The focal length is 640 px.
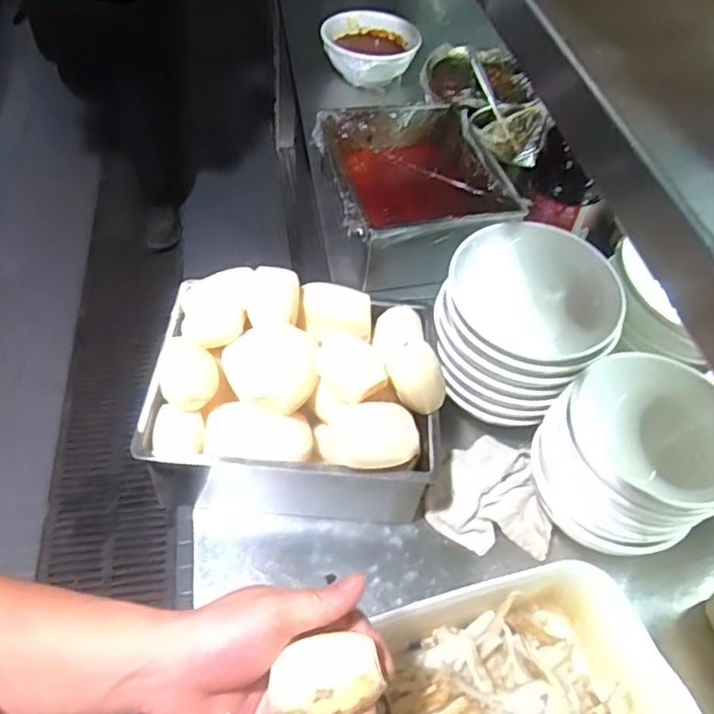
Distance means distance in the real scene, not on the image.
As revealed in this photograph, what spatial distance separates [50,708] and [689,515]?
52.5 centimetres

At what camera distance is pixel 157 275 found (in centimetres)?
184.4

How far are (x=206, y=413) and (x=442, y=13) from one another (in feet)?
6.54

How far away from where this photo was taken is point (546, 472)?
2.252ft

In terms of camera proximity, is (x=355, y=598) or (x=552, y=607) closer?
(x=355, y=598)

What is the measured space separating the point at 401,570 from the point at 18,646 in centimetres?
41.0

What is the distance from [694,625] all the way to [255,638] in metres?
0.54

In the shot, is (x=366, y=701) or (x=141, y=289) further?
(x=141, y=289)

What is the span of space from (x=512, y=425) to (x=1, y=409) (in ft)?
5.14

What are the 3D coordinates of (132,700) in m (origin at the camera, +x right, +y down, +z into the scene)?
(-0.127, 0.194, 0.359)

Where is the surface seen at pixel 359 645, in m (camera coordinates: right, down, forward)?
(0.002, 0.171, 0.376)

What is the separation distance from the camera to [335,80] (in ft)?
4.32

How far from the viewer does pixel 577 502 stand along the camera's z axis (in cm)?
64.0

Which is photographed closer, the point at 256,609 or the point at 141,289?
the point at 256,609

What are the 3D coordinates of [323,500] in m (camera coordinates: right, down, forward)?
(-0.037, 0.159, 0.703)

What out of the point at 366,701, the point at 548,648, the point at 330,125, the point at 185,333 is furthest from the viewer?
the point at 330,125

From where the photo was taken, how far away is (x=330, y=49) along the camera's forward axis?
4.002ft

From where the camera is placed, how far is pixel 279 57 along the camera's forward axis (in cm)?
207.5

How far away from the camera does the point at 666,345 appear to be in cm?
71.9

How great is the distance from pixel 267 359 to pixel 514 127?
678 millimetres

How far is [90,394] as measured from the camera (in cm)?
178.0

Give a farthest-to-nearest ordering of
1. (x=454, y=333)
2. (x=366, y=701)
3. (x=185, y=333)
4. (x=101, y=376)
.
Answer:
(x=101, y=376) > (x=454, y=333) > (x=185, y=333) > (x=366, y=701)

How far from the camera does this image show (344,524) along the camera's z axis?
2.311ft
